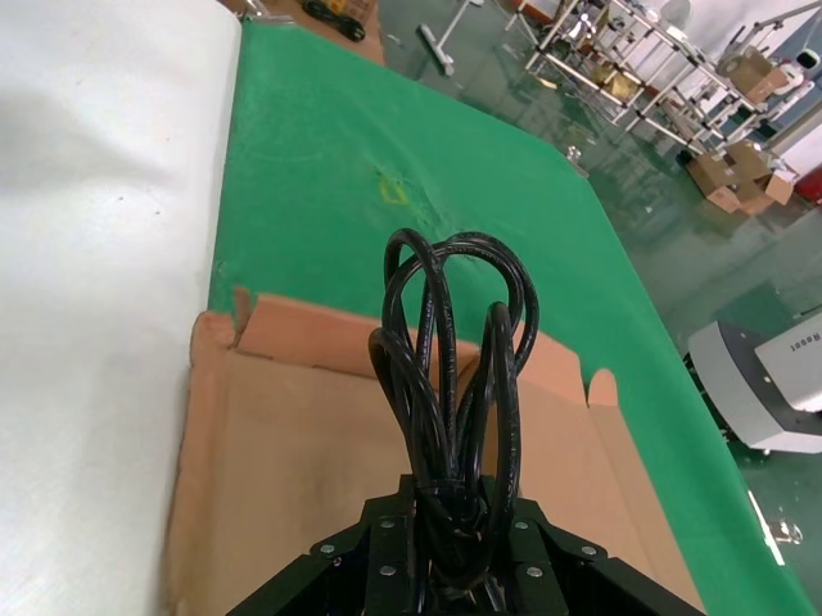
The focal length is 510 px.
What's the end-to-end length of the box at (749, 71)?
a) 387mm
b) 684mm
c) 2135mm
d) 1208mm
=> a
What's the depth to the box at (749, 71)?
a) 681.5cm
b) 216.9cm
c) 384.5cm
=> c
